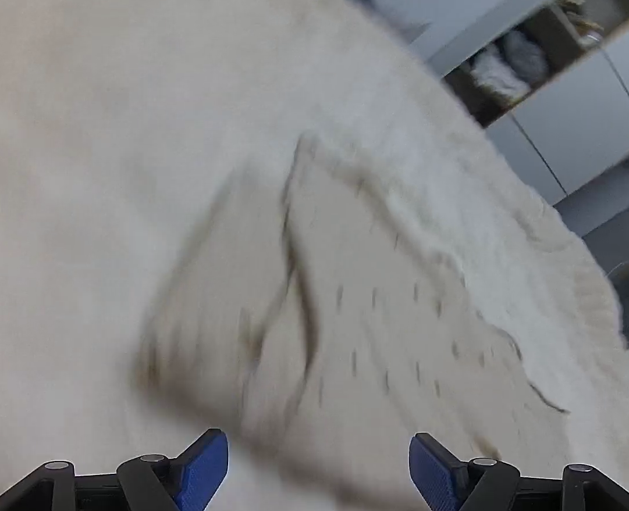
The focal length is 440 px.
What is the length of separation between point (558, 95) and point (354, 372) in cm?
195.8

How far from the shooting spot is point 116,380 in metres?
0.175

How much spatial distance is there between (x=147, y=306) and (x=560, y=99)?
2.053 metres

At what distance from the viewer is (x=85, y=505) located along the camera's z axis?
2.93 inches

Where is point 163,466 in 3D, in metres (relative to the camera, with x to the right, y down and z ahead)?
(-0.037, 0.049, 0.091)

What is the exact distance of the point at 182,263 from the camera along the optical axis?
0.788 feet

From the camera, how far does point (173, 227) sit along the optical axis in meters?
0.251

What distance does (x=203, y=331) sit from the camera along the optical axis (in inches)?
8.64

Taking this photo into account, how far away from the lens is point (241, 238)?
0.288 meters

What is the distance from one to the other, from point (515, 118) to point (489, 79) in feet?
0.706

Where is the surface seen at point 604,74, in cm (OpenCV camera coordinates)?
(129.0, -90.8, 156.4)

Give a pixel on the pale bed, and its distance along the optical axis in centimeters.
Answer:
(14, 157), 20.0 centimeters

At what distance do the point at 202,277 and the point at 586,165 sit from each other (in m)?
2.110

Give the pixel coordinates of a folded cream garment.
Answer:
(334, 296)

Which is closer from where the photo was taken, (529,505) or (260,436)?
(529,505)

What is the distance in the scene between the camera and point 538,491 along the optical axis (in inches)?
3.01

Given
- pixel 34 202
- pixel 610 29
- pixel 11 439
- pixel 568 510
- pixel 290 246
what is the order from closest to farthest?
pixel 568 510, pixel 11 439, pixel 34 202, pixel 290 246, pixel 610 29

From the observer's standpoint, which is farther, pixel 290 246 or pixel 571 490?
pixel 290 246

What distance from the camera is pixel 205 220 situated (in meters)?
0.275

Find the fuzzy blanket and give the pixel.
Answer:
(450,157)
